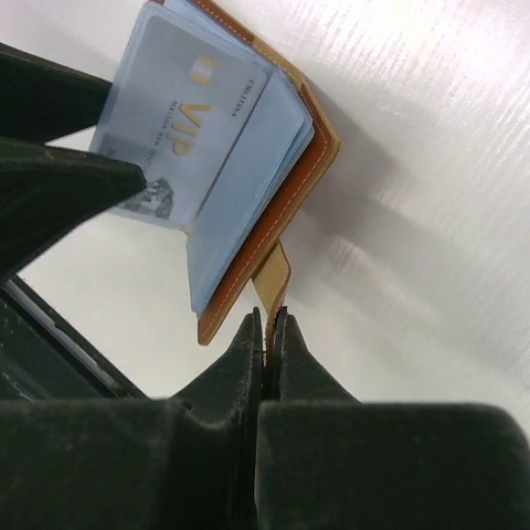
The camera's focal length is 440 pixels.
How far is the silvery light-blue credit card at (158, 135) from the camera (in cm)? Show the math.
Actual span ≈ 8.6 cm
Opposite edges: (120, 212), (210, 33)
Span in pixels = √((210 - 120)² + (212 - 33)²) = 200 px
Distance = focal length × actual span / span in pixels = 440 × 8.6 / 200 = 18.9 cm
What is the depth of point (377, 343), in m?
0.206
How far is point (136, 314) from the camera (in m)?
0.275
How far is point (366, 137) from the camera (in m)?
0.184
